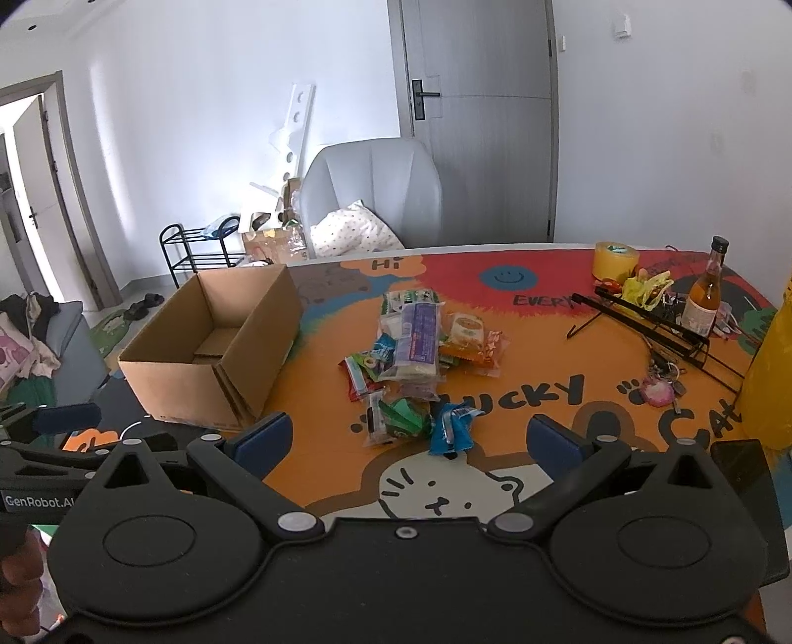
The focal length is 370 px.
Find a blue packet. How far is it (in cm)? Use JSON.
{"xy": [452, 423], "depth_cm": 32.5}
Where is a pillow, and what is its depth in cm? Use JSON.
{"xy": [353, 229], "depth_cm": 113.2}
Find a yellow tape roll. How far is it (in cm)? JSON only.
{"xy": [614, 260], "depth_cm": 52.6}
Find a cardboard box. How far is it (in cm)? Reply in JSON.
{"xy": [179, 381], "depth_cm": 31.8}
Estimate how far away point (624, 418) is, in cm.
33.2
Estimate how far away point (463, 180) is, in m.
1.99
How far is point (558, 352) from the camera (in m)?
0.43
